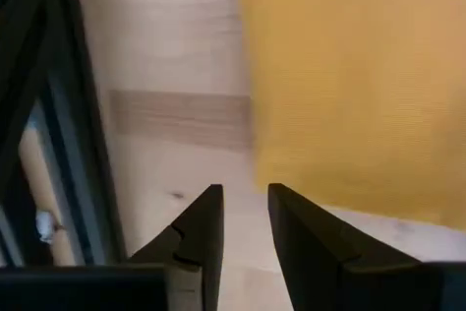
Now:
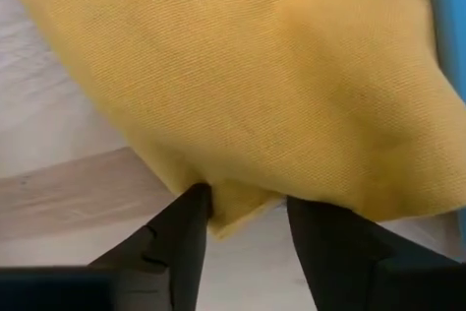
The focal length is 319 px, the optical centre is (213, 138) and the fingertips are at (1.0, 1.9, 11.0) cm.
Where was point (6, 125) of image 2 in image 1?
[190, 51]
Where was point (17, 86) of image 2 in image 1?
[208, 22]
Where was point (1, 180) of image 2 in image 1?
[168, 94]
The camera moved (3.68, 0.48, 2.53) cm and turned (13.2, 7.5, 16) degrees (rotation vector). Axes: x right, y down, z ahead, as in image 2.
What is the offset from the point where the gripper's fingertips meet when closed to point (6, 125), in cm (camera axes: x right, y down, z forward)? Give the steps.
In image 1: (190, 51)
Lens distortion: small
Without the rotation = (190, 51) rotated by (-13.2, -7.5, -16) degrees = (136, 140)
Disparity in x = 136 - 6 = 130 px
Pixels from centre = 136 - 213 = -77 px
Depth = (focal length × move right - pixels from centre × move ahead) / disparity = (319 × 3.68 - (-77) × 2.53) / 130 = (1173.92 - (-194.81)) / 130 = 1368.73 / 130 = 10.5 cm
Right of the camera = (x - centre x) × depth / focal length = (6 - 213) × 10.5 / 319 = -6.8 cm
Down from the camera = (y - centre y) × depth / focal length = (125 - 138) × 10.5 / 319 = -0.4 cm
From the fingertips = (right, down, depth) - fingertips = (-6.8, -0.4, 10.5) - (1.0, 1.9, 11.0) = (-7.8, -2.3, -0.5) cm
If I closed now, would that point be between the fingertips? no
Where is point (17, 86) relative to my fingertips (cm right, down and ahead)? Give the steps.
In image 1: (208, 22)
Lens distortion: small
Without the rotation = (208, 22) rotated by (-13.2, -7.5, -16) degrees = (147, 109)
Disparity in x = 147 - 17 = 130 px
Pixels from centre = 147 - 213 = -66 px
Depth = (focal length × move right - pixels from centre × move ahead) / disparity = (319 × 3.68 - (-66) × 2.53) / 130 = (1173.92 - (-166.98)) / 130 = 1340.9 / 130 = 10.3 cm
Right of the camera = (x - centre x) × depth / focal length = (17 - 213) × 10.3 / 319 = -6.3 cm
Down from the camera = (y - centre y) × depth / focal length = (86 - 138) × 10.3 / 319 = -1.7 cm
From the fingertips = (right, down, depth) - fingertips = (-6.3, -1.7, 10.3) - (1.0, 1.9, 11.0) = (-7.3, -3.6, -0.7) cm
If I closed now, would that point be between the fingertips? no
